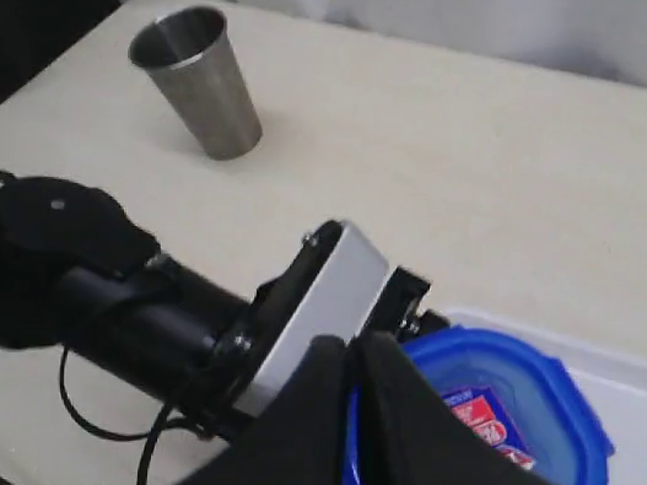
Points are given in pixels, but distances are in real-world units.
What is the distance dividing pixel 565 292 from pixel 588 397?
7.7 centimetres

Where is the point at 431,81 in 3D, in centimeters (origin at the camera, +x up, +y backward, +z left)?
(15.8, -59.3, -10.6)

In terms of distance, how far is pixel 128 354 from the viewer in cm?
24.3

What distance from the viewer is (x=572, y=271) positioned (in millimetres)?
430

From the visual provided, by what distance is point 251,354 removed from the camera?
0.201 m

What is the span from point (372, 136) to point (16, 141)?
42.4 cm

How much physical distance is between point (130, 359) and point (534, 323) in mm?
279

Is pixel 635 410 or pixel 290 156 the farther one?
pixel 290 156

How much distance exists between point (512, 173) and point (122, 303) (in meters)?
0.358

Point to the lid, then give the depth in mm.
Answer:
(529, 397), 213 mm

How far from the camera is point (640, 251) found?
427 millimetres

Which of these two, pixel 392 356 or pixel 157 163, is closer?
pixel 392 356

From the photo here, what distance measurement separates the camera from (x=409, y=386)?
0.304 feet

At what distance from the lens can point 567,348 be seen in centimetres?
38.9

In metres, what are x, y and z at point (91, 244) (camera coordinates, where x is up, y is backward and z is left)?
(-0.001, -0.247, 0.094)

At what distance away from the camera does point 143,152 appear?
637 millimetres

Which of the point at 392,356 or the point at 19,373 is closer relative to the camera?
the point at 392,356

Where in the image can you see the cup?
[201, 80]

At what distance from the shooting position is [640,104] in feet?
1.668
